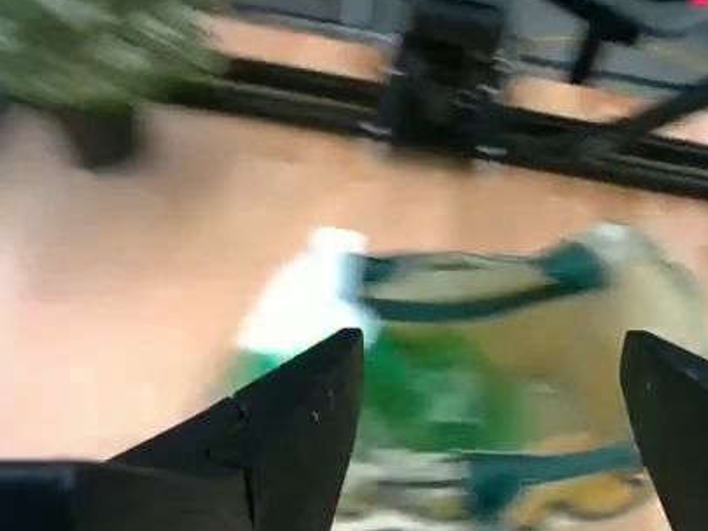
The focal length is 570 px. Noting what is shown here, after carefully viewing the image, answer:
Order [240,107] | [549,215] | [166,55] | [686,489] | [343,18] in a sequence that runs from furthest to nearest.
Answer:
[343,18]
[240,107]
[549,215]
[166,55]
[686,489]

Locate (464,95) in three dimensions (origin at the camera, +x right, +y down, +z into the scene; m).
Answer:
(0.099, -0.153, 0.495)

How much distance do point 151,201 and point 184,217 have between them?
32 millimetres

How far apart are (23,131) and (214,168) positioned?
163mm

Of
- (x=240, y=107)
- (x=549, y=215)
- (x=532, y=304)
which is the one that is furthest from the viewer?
(x=240, y=107)

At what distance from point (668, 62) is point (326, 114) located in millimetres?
2282

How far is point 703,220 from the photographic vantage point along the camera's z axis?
0.505 meters

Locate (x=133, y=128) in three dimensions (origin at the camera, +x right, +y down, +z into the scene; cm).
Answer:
(-17.7, -11.3, 49.0)

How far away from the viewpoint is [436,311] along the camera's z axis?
0.297 metres

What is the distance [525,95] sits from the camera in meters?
0.610

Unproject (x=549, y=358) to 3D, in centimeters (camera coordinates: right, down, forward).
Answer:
(12.1, 5.8, 33.7)

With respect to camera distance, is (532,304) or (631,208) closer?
(532,304)

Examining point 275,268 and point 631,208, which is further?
point 631,208

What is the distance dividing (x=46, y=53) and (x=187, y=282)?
6.52 inches

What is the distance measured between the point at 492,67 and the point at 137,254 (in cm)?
31.4

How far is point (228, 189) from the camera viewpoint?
0.491 meters

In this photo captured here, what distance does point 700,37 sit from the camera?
66.8 cm

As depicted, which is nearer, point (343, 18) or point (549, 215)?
point (549, 215)

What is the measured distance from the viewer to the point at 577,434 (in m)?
0.356

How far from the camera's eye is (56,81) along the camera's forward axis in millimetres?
375

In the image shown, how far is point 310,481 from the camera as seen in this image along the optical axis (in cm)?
7.9

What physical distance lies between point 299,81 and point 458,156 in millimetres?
177

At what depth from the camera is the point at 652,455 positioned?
86mm
